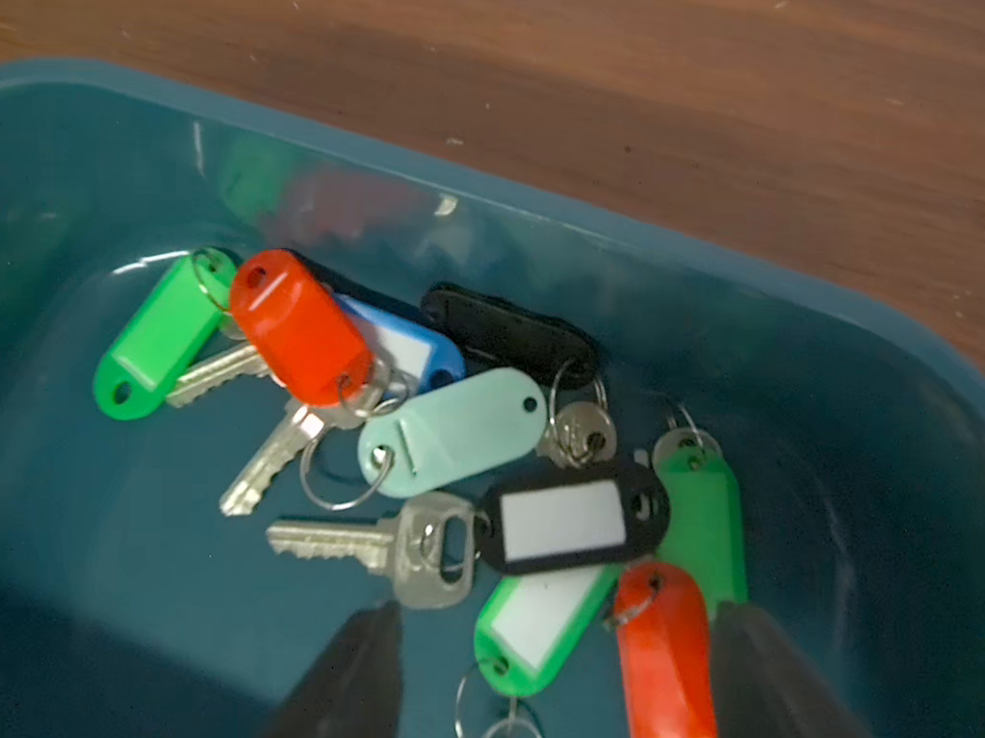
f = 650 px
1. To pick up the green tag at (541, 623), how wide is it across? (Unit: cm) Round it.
2 centimetres
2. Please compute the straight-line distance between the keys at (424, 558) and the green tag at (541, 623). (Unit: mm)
34 millimetres
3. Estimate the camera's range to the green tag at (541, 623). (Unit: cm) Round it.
16 centimetres
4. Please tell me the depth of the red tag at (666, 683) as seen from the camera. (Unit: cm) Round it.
15 centimetres
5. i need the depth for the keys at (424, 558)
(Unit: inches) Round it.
7 inches
